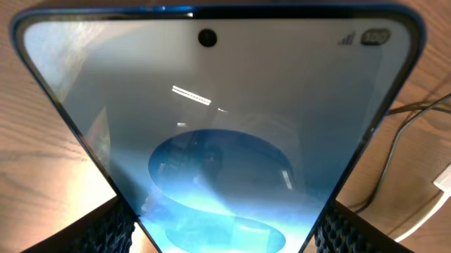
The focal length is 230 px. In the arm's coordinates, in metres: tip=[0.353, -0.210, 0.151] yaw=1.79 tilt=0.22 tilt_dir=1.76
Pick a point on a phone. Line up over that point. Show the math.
Phone: at (223, 100)
Where the gripper would land: (224, 207)
Gap right in the picture ≈ -0.004 m
Gap up in the picture ≈ 0.052 m
Picture right, in the arm's axes = (cos(yaw), sin(yaw)) = (cos(1.79), sin(1.79)) = (-0.217, 0.976)
Picture up, in the arm's axes = (-sin(yaw), cos(yaw)) = (-0.976, -0.217)
Move = gap right × picture right + gap up × picture up = -0.004 × (-0.217, 0.976) + 0.052 × (-0.976, -0.217) = (-0.050, -0.015) m
New position = tip + move = (0.353, -0.210) + (-0.050, -0.015) = (0.303, -0.225) m
Distance to move = √((-0.050)² + (-0.015)²) = 0.052 m
Lined up before the move (within 0.02 m)? 0.052 ≥ 0.02, so no
